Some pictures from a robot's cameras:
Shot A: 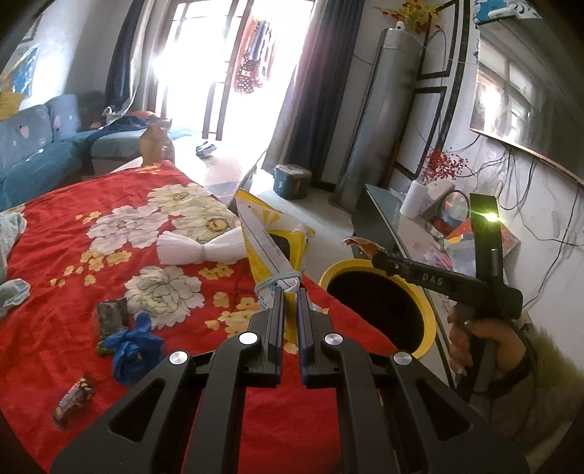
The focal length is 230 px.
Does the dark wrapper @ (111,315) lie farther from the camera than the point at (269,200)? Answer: no
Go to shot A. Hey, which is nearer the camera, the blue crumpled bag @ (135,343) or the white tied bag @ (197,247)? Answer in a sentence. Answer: Weighing the blue crumpled bag @ (135,343) against the white tied bag @ (197,247) for camera distance, the nearer is the blue crumpled bag.
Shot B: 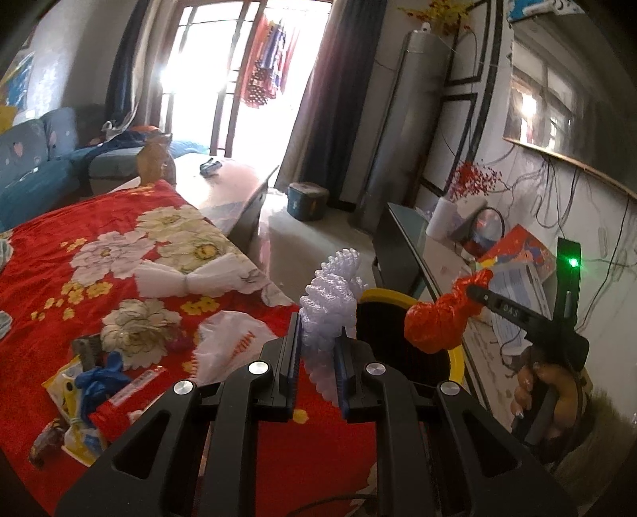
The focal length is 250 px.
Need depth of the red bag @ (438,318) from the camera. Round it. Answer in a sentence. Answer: The range from the camera to the red bag @ (438,318) is 10 inches.
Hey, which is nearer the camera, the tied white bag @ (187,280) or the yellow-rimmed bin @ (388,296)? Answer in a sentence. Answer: Checking the tied white bag @ (187,280) against the yellow-rimmed bin @ (388,296), the one with less depth is the tied white bag.
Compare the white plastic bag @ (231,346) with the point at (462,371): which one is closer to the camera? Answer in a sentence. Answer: Weighing the white plastic bag @ (231,346) against the point at (462,371) for camera distance, the nearer is the white plastic bag @ (231,346).
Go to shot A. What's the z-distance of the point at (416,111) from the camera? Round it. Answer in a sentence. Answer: Looking through the camera, the point at (416,111) is about 58 inches away.
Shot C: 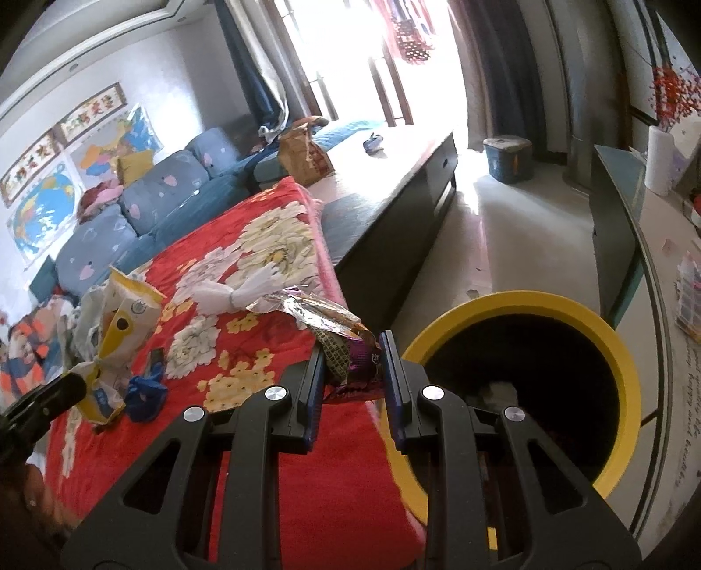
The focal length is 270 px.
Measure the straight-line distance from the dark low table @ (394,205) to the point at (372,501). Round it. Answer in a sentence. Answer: The 3D distance between the dark low table @ (394,205) and the point at (372,501) comes to 30 inches.
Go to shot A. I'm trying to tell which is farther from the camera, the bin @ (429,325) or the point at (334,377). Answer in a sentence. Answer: Of the bin @ (429,325) and the point at (334,377), the one sitting further away is the bin @ (429,325).
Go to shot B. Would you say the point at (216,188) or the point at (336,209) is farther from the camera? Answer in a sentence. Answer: From the camera's viewpoint, the farther of the point at (216,188) and the point at (336,209) is the point at (336,209).
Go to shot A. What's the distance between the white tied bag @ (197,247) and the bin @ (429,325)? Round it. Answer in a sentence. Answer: The bin @ (429,325) lies at a distance from the white tied bag @ (197,247) of about 18 inches.
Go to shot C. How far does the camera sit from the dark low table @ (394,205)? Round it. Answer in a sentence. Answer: The dark low table @ (394,205) has a depth from the camera of 31 inches.
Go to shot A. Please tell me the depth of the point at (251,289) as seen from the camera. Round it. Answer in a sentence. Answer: The image puts the point at (251,289) at a depth of 12 inches.
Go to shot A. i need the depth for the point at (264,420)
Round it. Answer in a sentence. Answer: The z-distance from the camera to the point at (264,420) is 6 inches.
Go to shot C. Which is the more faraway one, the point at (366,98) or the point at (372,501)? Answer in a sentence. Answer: Out of the point at (366,98) and the point at (372,501), the one further from the camera is the point at (366,98).
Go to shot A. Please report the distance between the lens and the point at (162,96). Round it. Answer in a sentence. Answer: From the lens, the point at (162,96) is about 77 inches away.
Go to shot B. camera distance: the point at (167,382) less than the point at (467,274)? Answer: yes
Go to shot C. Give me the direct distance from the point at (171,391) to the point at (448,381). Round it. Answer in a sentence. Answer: The distance from the point at (171,391) to the point at (448,381) is 14 inches.
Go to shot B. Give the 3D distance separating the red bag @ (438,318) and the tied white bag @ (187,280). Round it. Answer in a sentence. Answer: The distance separating the red bag @ (438,318) and the tied white bag @ (187,280) is roughly 12 inches.
